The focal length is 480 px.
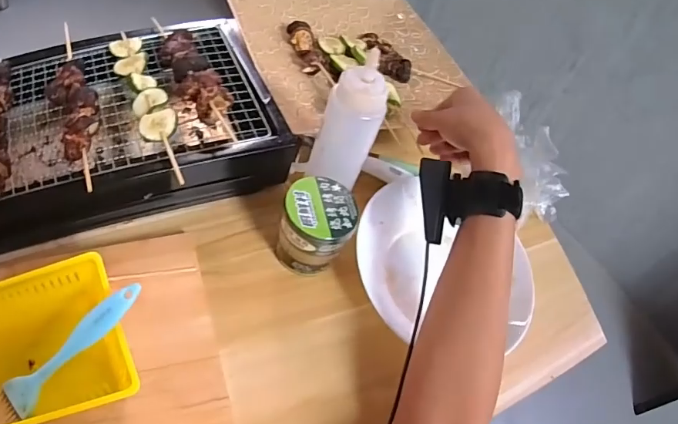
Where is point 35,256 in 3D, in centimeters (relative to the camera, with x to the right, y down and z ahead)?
(-27.4, 3.5, 36.8)

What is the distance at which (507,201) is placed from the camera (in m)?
0.351

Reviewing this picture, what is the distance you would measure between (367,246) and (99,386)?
0.266m

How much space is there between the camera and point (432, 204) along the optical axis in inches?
15.76

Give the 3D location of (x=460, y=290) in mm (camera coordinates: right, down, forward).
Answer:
(97, 57, 359)

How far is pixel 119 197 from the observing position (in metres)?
0.432

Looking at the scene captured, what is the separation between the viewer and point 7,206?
0.387 m

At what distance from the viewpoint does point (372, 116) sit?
0.398 metres

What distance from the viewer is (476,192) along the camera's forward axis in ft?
1.225

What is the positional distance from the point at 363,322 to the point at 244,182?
187mm

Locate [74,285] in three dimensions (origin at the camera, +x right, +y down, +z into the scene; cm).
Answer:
(-20.4, 5.4, 32.4)

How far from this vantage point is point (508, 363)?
43.7 centimetres

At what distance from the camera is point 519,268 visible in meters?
0.483

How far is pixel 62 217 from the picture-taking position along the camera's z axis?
1.325ft
